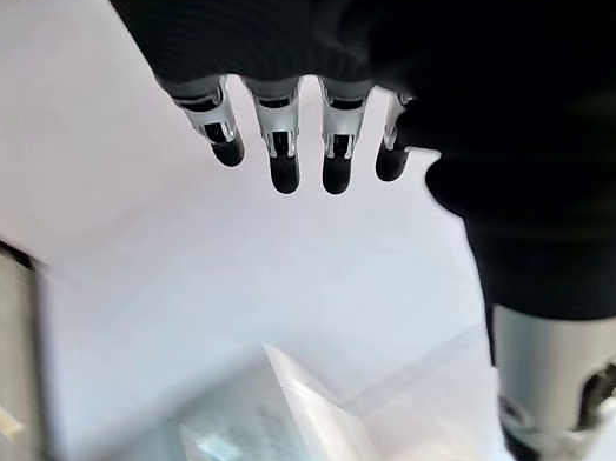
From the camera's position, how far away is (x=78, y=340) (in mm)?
1047

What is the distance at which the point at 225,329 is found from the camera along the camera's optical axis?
98.9 cm

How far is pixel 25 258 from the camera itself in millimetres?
1293

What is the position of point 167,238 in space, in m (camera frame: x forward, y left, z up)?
(1.206, 0.448, -0.028)

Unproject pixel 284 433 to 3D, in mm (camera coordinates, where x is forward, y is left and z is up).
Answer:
(339, 23, -196)

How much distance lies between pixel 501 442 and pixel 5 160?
5.024 feet

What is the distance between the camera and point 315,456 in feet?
1.057

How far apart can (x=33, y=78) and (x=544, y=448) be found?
1.326 metres

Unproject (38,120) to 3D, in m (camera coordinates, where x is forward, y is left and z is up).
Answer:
(1.132, 0.770, 0.310)

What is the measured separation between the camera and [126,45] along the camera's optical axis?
1.101m

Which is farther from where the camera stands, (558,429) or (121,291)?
(121,291)

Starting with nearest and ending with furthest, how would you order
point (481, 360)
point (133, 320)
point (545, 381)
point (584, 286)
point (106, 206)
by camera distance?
point (584, 286) < point (545, 381) < point (481, 360) < point (133, 320) < point (106, 206)

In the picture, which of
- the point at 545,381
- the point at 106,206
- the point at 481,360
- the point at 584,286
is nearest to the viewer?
the point at 584,286

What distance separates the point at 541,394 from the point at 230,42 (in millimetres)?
155

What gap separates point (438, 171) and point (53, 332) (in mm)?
1295

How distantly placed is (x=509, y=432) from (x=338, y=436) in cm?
36.1

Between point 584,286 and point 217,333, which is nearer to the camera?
point 584,286

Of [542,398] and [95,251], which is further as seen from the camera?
[95,251]

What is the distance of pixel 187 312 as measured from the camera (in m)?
1.039

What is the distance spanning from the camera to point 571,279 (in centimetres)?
7.7

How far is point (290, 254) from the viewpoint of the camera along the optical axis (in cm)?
109.2

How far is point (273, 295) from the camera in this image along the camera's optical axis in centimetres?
102.3

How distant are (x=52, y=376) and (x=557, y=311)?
1238mm
